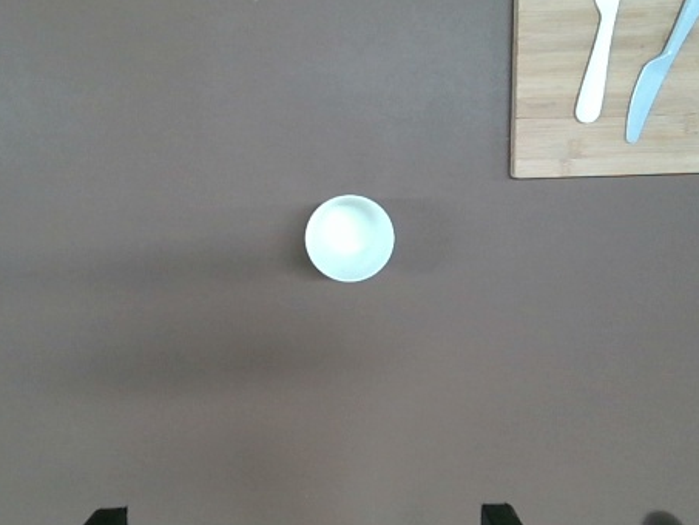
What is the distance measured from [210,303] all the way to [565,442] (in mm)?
412

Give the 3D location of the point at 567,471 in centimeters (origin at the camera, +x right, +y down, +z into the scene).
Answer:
(24.2, 23.2, 65.0)

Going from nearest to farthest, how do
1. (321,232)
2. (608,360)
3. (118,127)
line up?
(321,232), (118,127), (608,360)

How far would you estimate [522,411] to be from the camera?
637 mm

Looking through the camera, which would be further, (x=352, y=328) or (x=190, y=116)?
(x=352, y=328)

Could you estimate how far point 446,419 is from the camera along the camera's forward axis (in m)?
0.638

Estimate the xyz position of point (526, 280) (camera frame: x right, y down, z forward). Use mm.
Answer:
(181, 19, 612)

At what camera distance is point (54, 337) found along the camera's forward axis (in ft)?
2.031

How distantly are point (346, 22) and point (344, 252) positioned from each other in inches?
8.45

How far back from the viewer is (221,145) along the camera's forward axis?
1.927 feet

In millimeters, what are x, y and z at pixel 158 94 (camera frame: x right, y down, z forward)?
(-183, -160, 578)

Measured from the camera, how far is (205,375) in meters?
0.628

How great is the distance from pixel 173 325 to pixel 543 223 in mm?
392

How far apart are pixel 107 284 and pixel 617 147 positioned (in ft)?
1.724

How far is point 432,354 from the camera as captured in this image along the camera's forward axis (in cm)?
62.6

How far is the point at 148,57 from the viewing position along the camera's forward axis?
57.2 cm

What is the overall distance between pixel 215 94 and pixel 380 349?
30.2cm

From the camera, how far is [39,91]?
1.892ft

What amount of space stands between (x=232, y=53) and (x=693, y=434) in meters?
0.626

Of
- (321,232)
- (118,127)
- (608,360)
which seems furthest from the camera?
(608,360)

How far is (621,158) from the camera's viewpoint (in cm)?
58.3

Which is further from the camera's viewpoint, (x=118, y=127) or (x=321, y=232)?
(x=118, y=127)

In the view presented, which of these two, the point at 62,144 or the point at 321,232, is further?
the point at 62,144
